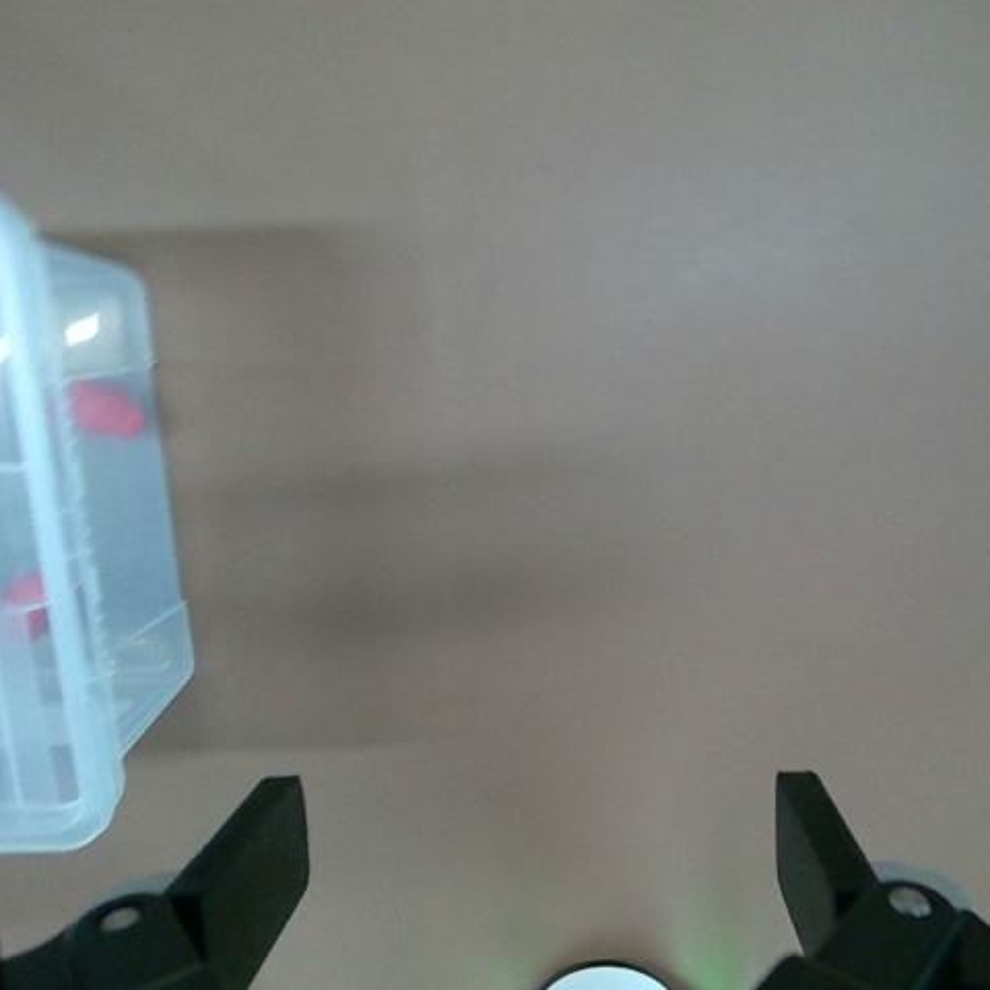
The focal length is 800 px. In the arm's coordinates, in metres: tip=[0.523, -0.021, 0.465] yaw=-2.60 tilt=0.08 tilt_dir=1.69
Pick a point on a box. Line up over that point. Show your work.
Box: pixel (54, 557)
Going straight down, the gripper lands at: (593, 464)
Gap right in the picture ≈ -0.300 m
Gap up in the picture ≈ -0.022 m
Picture right, in the arm's axes = (cos(yaw), sin(yaw)) = (cos(-2.60), sin(-2.60)) = (-0.857, -0.516)
Picture up, in the arm's axes = (-sin(yaw), cos(yaw)) = (0.516, -0.857)
Move = gap right · picture right + gap up · picture up = -0.300 · (-0.857, -0.516) + (-0.022) · (0.516, -0.857) = (0.246, 0.174) m
New position = tip + move = (0.523, -0.021) + (0.246, 0.174) = (0.769, 0.153) m
Distance to move = √(0.246² + 0.174²) = 0.301 m
Lined up to begin with (within 0.02 m)? 0.301 ≥ 0.02, so no
